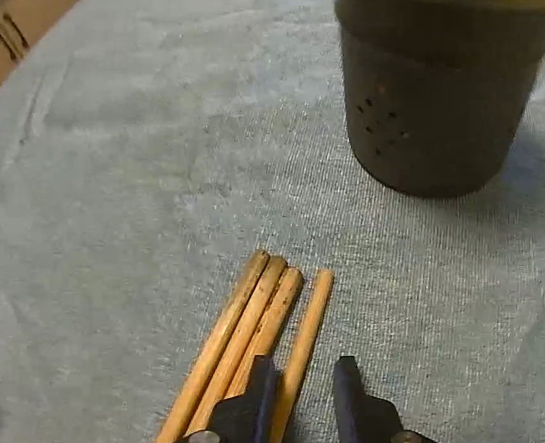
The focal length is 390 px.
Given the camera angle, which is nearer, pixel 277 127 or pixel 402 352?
pixel 402 352

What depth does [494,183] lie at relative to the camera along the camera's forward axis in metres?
0.147

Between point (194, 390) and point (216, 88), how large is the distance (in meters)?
0.164

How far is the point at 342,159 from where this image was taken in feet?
0.555

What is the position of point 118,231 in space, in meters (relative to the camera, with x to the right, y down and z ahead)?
(-0.074, 0.003, 0.176)

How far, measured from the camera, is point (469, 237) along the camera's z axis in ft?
0.450

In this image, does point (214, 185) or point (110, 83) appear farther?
point (110, 83)

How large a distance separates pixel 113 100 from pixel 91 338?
0.162 m

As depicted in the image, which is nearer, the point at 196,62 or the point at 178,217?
the point at 178,217

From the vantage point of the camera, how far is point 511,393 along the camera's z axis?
0.340 feet

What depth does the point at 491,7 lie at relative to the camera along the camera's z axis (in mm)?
73

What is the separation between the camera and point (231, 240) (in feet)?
0.521

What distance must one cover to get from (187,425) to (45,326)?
0.299 ft

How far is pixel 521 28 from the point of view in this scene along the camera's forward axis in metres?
0.077

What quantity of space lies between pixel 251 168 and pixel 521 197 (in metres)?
0.121

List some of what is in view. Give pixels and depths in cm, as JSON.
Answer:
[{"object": "blue towel", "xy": [104, 173], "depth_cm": 20.1}, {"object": "dark grey holder", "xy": [439, 72], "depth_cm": 9.7}]

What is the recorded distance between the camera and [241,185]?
6.80 inches

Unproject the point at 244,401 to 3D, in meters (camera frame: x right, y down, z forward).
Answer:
(-0.008, 0.047, 0.094)
